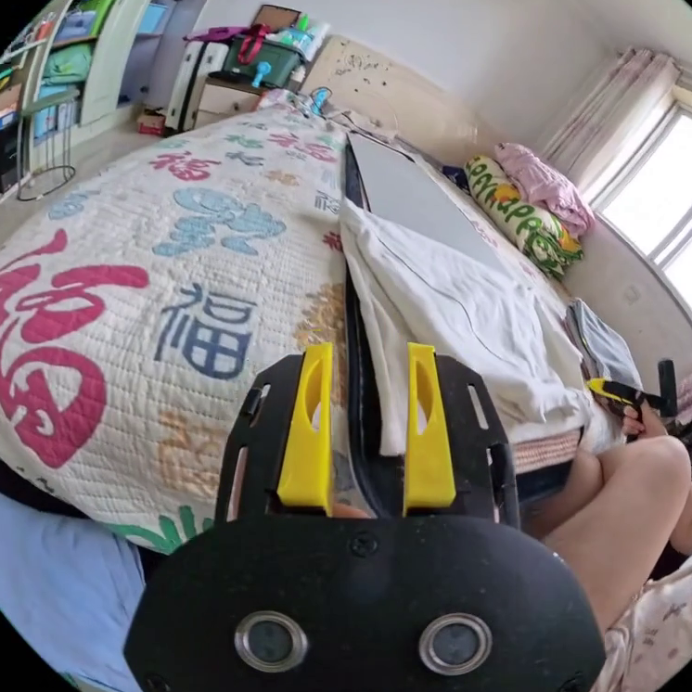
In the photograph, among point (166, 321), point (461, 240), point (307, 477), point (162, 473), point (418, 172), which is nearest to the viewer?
point (307, 477)

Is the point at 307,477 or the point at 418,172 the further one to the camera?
the point at 418,172

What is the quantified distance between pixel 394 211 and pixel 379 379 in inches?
17.57

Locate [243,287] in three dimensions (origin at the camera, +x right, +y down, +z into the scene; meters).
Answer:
(-0.106, -0.060, 0.255)

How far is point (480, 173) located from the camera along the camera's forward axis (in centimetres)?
154.2

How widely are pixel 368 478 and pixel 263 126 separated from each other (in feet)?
3.391

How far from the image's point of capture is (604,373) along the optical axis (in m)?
0.522

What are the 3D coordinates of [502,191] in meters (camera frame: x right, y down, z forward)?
(1.022, -1.035, 1.348)

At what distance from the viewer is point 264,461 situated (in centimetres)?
7.2

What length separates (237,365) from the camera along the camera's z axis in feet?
0.665

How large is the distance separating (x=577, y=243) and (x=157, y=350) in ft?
7.085

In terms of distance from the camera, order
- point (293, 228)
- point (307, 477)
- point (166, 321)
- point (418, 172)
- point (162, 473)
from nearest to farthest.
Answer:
point (307, 477), point (162, 473), point (166, 321), point (293, 228), point (418, 172)

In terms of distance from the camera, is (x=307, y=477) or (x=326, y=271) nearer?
(x=307, y=477)

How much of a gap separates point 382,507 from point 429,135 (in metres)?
2.570

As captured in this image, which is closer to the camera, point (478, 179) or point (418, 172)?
point (418, 172)

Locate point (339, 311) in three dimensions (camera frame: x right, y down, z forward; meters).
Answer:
(-0.007, -0.040, 0.296)

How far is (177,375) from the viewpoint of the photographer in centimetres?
17.6

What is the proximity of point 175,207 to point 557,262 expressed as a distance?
1.978 metres

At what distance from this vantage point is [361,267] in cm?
31.9

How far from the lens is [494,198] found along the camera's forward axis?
138.8cm

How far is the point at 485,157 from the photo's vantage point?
1555mm

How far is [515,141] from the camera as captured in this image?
166.0 cm

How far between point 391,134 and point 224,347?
2.084 meters
